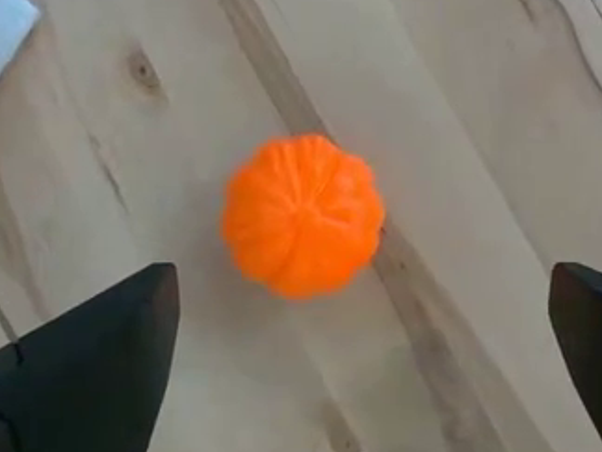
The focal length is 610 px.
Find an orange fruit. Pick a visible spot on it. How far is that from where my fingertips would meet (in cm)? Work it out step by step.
Where the fingertips would meet: pixel (384, 288), depth ≈ 10.9 cm
Orange fruit: pixel (301, 216), depth ≈ 17.9 cm
Forward = object depth - fingertip depth = 17.9 - 10.9 = 7.0 cm
Right of the fingertips ≈ -1.8 cm
Down from the fingertips ≈ -0.9 cm
Straight-line distance = √(forward² + right² + down²) = √(7.0² + (-1.8)² + (-0.9)²) = 7.3 cm
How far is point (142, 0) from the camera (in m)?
0.220
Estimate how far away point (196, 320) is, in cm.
21.1
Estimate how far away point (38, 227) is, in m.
0.211
